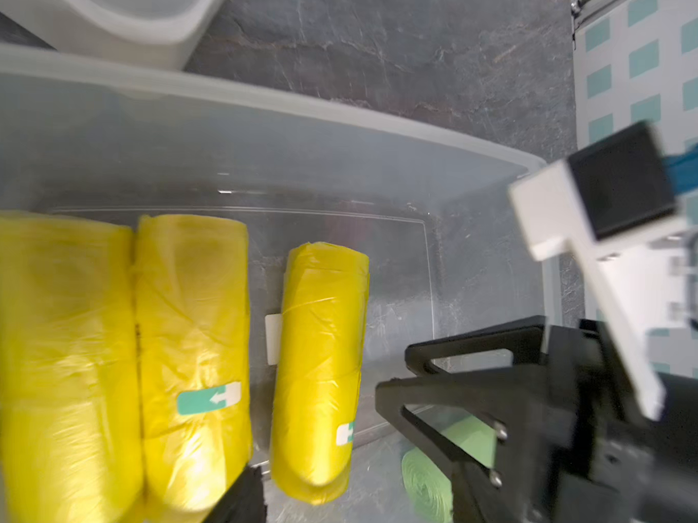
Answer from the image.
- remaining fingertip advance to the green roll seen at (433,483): 3.8 inches
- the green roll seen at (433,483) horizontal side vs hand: Right
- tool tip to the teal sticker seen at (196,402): 3.5 inches
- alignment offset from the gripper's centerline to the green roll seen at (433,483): Right 2.2 inches, then down 5.2 inches
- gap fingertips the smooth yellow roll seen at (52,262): 5.2 inches
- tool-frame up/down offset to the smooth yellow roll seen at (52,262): Up 1.6 inches
